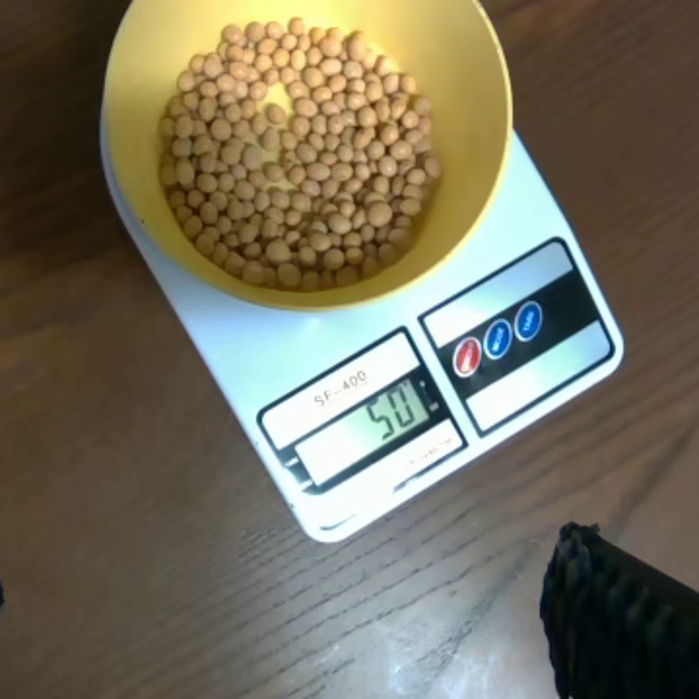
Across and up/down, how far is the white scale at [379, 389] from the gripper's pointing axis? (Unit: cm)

right 4.1 cm / down 4.9 cm

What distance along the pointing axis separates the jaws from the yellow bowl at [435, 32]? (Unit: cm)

approximately 16.8 cm

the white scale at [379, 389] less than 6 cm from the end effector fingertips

nope

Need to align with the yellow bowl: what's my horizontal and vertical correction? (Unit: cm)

right 5.5 cm / up 7.6 cm

